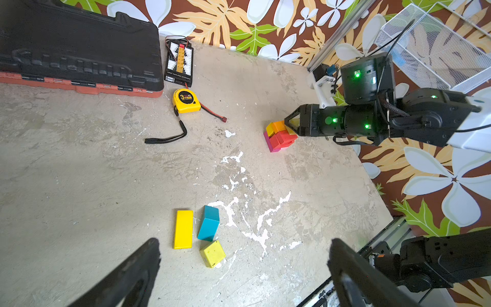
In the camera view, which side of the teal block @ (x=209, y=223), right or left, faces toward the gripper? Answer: Right
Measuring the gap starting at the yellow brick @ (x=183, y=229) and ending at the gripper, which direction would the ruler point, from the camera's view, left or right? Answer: Right
